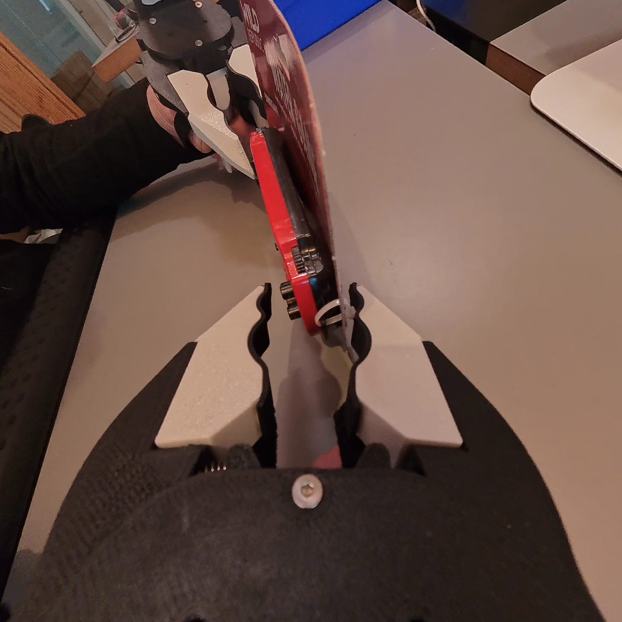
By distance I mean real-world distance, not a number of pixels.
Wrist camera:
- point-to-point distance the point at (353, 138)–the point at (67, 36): 481 cm
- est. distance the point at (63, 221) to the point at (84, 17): 484 cm
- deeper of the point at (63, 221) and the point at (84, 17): the point at (84, 17)
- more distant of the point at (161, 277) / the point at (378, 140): the point at (161, 277)
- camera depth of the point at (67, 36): 293 cm
